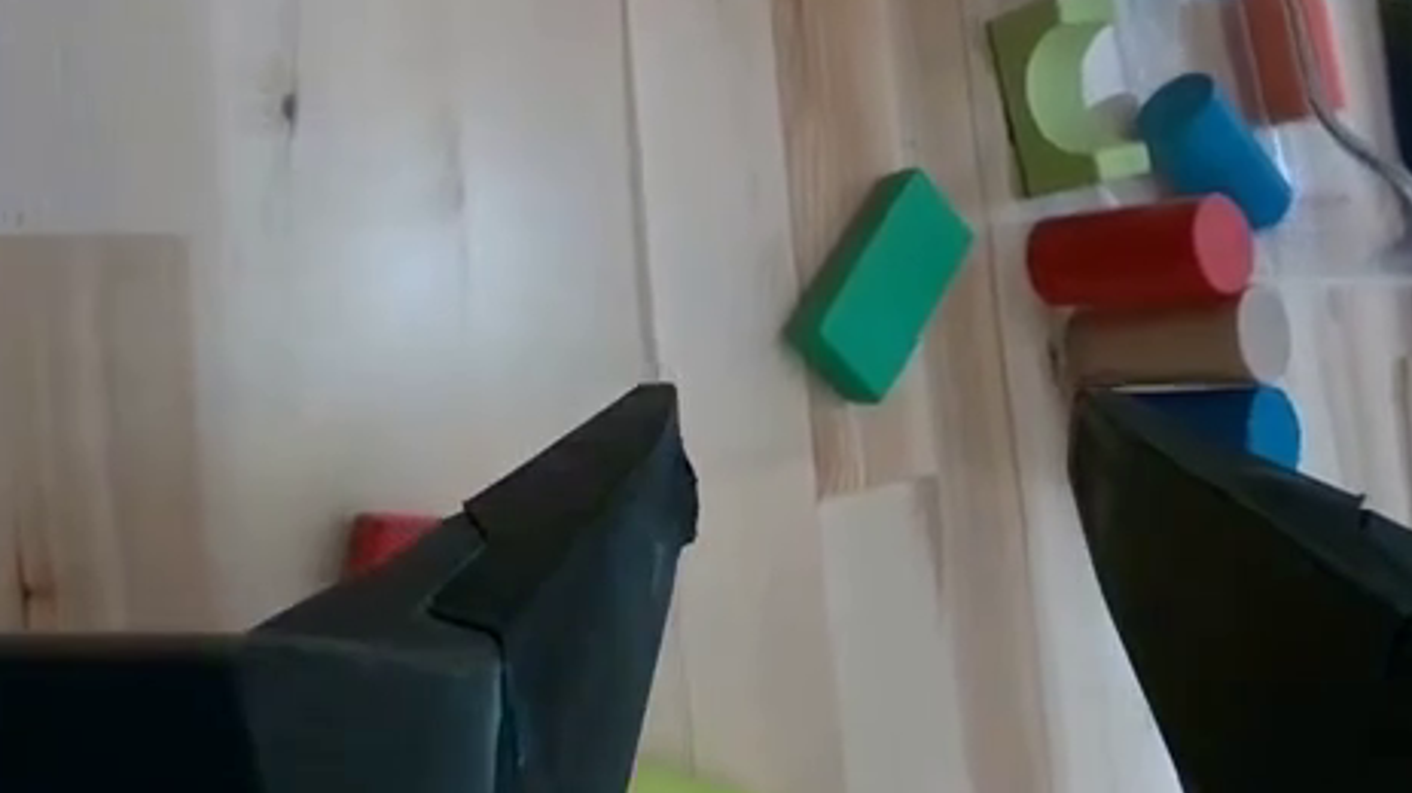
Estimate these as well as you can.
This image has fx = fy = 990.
line length the arch at (1068,83) to the flat block at (879,279) - 11.1cm
estimated width of the flat block - 3.2cm
depth reading for the flat block - 26.1cm
